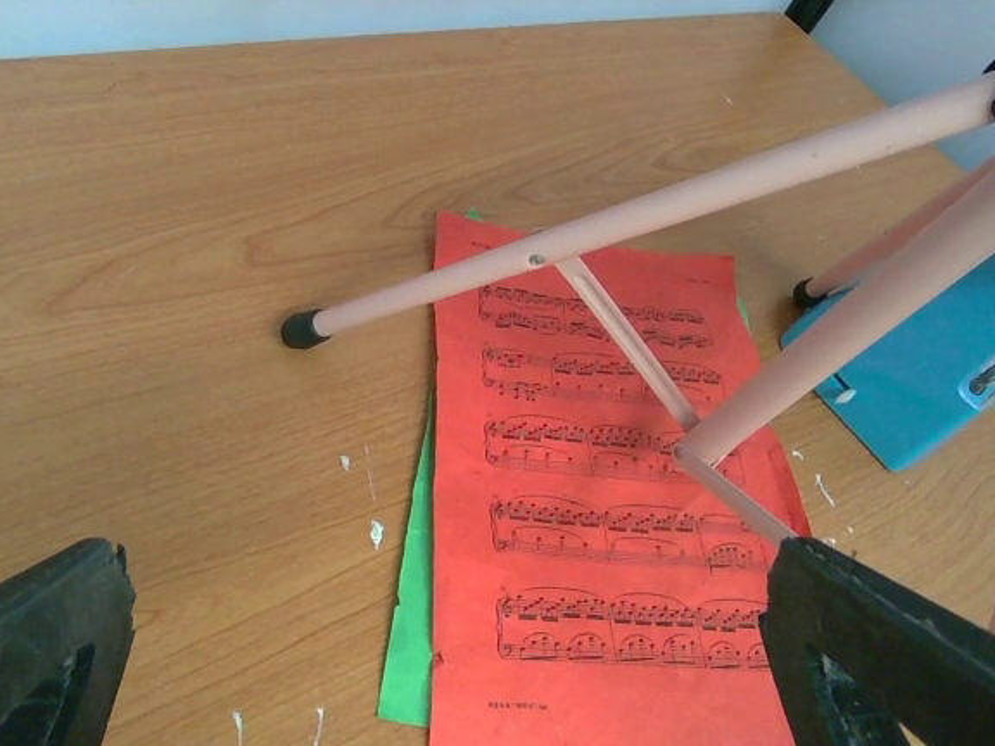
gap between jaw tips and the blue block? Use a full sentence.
The gap from the gripper tips to the blue block is around 40 cm.
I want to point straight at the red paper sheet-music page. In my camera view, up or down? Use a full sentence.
From the wrist cam's viewpoint, getting the tool on the red paper sheet-music page means going down.
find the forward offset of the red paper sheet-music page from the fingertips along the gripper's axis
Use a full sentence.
The approach-axis offset between the TCP and the red paper sheet-music page is 18 cm.
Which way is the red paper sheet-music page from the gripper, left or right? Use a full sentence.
Relative to my fingers, the red paper sheet-music page is on my right.
